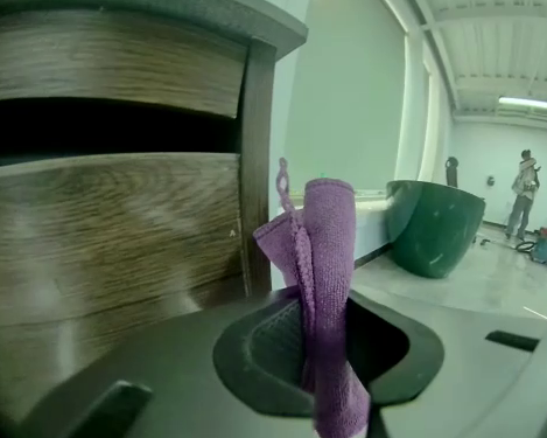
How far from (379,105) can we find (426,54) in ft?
6.077

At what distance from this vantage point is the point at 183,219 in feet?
0.309

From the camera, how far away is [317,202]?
0.094 meters

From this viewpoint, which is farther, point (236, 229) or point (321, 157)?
point (321, 157)

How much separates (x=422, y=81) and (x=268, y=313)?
2.667 m

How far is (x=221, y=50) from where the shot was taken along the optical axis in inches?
2.95

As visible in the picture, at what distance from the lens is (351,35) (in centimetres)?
75.9

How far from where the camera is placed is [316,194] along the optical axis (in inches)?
3.71

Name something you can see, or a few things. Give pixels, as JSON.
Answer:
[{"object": "sink cabinet", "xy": [92, 237]}]

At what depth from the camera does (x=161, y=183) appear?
83 millimetres

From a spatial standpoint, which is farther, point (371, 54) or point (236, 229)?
point (371, 54)

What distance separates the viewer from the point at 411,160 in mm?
1572

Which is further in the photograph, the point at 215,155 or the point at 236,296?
the point at 236,296

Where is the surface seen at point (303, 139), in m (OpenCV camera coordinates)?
(0.148, -0.420, 0.866)

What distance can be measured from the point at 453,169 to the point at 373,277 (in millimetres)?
2302

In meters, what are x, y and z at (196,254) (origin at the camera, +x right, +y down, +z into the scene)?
(-0.045, 0.020, 0.103)

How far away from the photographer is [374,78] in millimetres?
1016

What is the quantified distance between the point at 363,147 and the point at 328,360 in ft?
4.640
